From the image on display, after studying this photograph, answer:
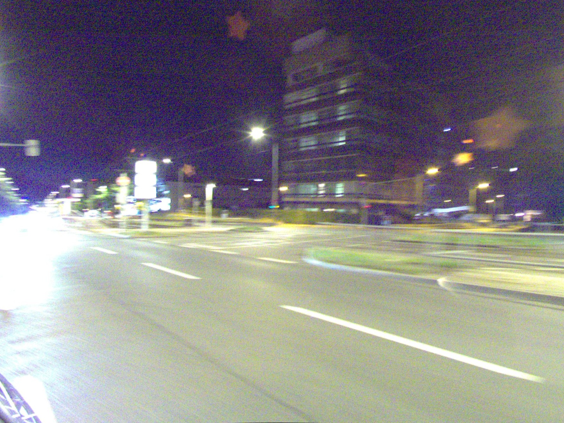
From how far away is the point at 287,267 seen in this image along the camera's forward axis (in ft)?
29.5

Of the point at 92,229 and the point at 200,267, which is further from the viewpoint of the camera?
the point at 92,229

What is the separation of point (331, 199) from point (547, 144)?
89.5 feet

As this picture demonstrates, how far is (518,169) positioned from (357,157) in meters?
19.9

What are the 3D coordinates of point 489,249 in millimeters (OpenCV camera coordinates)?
(8103, 1444, 13812)

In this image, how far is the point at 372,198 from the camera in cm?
5393

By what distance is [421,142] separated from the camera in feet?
208

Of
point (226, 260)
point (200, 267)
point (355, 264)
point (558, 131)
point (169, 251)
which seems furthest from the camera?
point (558, 131)

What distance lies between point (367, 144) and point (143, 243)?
138 ft

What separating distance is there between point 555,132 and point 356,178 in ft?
82.0

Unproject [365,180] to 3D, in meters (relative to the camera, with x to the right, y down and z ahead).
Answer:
(12.03, -4.33, 51.11)

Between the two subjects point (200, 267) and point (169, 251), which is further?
point (169, 251)

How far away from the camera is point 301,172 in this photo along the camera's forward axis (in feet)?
190

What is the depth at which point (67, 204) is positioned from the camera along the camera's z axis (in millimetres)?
43736

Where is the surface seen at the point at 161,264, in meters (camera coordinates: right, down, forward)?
(-3.36, 1.43, 9.75)

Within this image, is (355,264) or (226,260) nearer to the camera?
(355,264)

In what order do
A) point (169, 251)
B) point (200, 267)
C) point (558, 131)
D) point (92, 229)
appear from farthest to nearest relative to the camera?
point (92, 229), point (558, 131), point (169, 251), point (200, 267)

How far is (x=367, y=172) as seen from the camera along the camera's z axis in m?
53.0

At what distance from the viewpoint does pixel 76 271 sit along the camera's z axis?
851 centimetres

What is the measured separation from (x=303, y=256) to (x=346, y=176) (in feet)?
136

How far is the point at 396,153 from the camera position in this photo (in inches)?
2307

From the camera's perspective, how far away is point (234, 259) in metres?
10.6

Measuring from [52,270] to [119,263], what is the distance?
163cm
